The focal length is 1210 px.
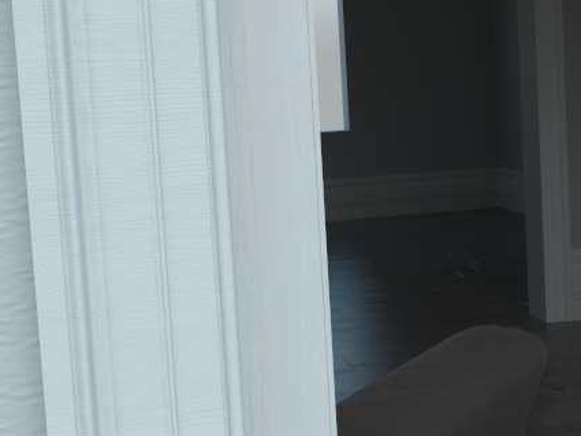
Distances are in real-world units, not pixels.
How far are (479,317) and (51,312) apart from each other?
18.0ft

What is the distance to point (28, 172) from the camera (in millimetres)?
793

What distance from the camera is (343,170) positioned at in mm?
10474

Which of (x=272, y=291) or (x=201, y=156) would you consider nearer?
(x=201, y=156)

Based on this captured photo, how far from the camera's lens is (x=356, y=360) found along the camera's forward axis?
17.9 ft

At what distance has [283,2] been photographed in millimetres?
987

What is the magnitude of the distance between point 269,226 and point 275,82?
0.12 meters

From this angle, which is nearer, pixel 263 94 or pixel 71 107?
pixel 71 107

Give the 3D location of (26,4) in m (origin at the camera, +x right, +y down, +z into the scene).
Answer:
(-0.16, -0.13, 0.78)

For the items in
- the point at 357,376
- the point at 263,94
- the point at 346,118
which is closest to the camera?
the point at 263,94

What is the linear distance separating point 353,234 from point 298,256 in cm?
857

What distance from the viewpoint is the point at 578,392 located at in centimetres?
467

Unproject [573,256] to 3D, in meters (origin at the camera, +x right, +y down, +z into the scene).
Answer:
(1.40, 0.19, 5.92)

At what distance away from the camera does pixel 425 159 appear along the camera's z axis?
1061 centimetres

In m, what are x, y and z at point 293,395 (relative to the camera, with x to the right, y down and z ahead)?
(0.00, 0.15, 1.02)

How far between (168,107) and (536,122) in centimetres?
520

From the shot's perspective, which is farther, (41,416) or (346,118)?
(346,118)

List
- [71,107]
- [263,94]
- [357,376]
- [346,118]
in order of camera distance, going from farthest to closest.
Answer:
[346,118] > [357,376] > [263,94] > [71,107]

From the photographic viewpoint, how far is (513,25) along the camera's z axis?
1013 cm

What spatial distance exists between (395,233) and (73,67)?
8.74m

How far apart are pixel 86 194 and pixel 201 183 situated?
0.08 meters

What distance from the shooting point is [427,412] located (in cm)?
185

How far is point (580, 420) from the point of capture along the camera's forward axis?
14.2 feet
